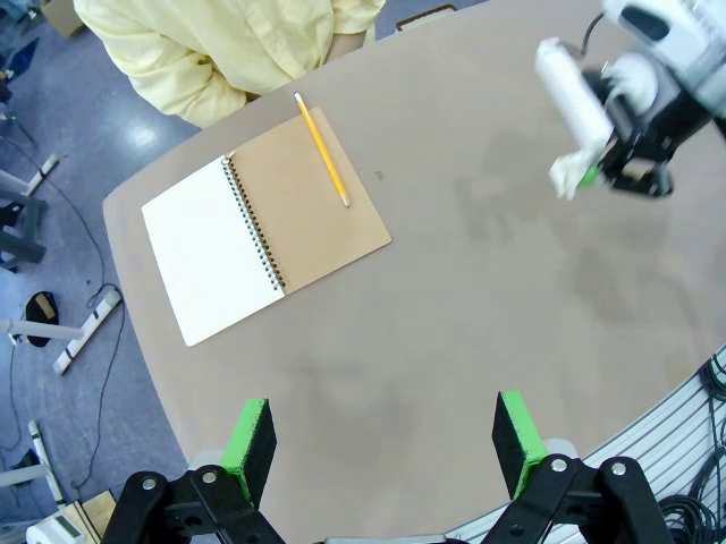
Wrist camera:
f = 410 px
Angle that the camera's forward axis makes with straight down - 12°
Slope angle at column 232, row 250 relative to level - 1°
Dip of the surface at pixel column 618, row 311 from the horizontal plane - 0°
